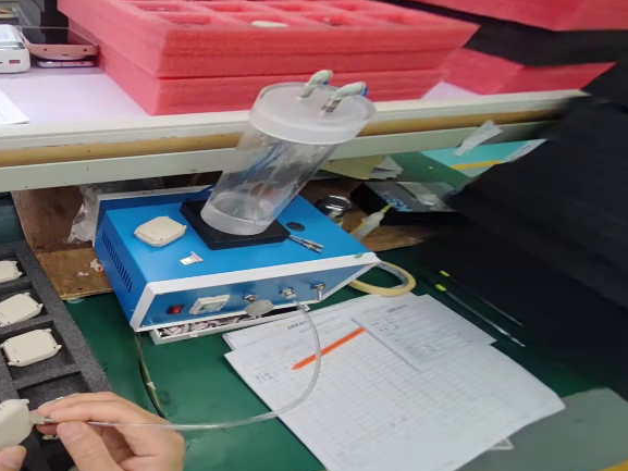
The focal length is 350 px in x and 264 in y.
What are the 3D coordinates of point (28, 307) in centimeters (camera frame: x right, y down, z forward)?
(-24.1, 8.4, 26.5)

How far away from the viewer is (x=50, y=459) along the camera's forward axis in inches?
7.27

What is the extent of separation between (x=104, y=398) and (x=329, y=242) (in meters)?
0.318

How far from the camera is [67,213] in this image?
48.3 centimetres

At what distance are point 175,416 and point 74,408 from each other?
0.587 ft

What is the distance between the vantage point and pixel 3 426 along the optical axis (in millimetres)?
141

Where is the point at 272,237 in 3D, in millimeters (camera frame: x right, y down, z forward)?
(-33, 0, 417)

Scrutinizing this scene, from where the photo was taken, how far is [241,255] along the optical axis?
0.384 m

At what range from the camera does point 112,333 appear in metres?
0.365

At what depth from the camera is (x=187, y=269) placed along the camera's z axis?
0.336 m

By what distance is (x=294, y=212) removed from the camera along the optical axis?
478 mm

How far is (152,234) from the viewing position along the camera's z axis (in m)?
0.334

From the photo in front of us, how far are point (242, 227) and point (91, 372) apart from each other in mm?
242

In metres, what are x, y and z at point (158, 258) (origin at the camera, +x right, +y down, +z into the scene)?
(-0.125, 0.022, 0.332)

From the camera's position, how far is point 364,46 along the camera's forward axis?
1.413 feet
